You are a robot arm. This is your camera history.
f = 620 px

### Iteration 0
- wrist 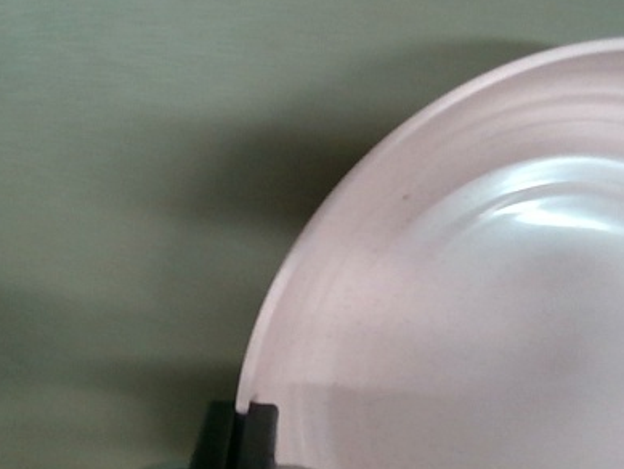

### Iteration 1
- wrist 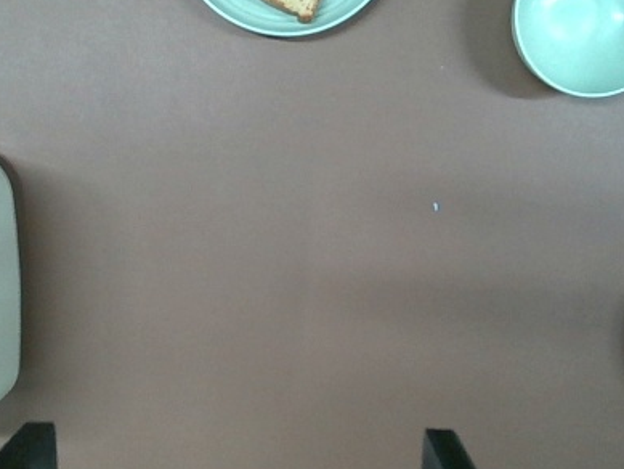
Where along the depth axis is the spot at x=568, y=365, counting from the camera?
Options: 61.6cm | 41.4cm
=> 61.6cm
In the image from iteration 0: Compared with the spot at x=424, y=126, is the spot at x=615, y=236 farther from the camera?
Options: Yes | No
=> Yes
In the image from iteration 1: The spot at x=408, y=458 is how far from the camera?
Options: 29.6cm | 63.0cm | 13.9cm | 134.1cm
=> 63.0cm
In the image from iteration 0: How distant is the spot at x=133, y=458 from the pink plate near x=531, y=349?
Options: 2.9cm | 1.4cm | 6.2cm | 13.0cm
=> 13.0cm
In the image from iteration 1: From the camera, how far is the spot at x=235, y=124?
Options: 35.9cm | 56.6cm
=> 56.6cm
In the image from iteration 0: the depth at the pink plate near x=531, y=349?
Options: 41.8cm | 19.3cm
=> 19.3cm
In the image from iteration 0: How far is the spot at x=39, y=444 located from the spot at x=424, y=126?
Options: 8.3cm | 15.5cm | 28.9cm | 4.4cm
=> 15.5cm
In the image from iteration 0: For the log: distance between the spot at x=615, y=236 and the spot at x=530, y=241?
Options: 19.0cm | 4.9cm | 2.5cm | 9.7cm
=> 2.5cm
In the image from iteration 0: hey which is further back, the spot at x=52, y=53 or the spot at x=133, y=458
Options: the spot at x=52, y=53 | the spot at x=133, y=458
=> the spot at x=133, y=458
